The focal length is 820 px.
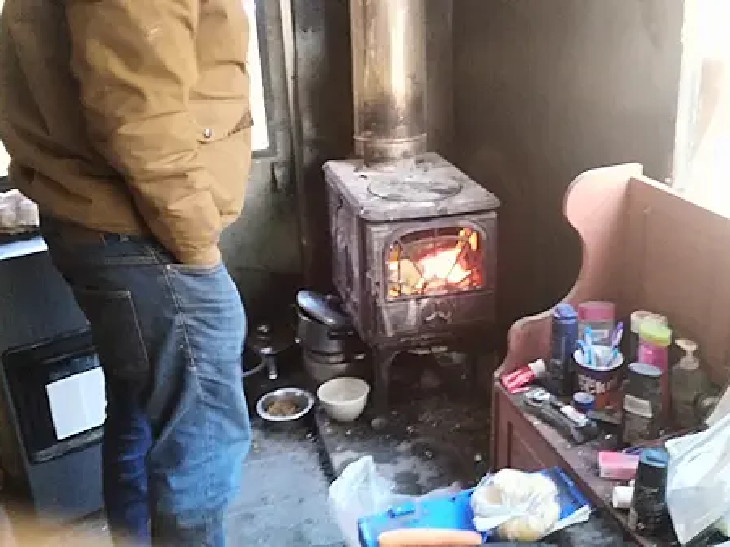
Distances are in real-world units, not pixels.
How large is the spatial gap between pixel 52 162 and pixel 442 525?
85 cm

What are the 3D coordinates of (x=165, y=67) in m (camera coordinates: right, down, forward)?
(-0.28, -0.29, 1.14)

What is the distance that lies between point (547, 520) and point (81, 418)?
3.73ft

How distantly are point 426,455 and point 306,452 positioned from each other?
0.33 metres

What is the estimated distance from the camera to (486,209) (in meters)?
2.04

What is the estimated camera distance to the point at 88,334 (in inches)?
73.6

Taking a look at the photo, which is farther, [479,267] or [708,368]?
[479,267]

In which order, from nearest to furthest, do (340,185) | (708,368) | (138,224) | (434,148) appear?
(138,224)
(708,368)
(340,185)
(434,148)

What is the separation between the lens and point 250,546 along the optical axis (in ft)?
6.09

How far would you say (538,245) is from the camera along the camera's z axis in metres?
2.31

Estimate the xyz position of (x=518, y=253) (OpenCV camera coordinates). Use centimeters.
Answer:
(46, -6, 244)

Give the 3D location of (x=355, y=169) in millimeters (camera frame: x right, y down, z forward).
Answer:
(-28, -304, 2376)

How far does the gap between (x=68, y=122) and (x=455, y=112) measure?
65.3 inches

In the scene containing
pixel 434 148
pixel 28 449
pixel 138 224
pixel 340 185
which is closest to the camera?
pixel 138 224

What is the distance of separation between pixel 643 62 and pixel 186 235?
106 cm

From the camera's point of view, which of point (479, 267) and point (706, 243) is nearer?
point (706, 243)

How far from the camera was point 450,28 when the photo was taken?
2.63 metres

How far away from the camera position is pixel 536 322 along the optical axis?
173cm

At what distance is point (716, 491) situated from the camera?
119 cm

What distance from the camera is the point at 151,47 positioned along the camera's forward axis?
1.12 m

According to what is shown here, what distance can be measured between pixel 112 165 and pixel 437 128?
166cm

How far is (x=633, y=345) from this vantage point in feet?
5.31

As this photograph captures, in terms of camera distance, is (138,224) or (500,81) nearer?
(138,224)
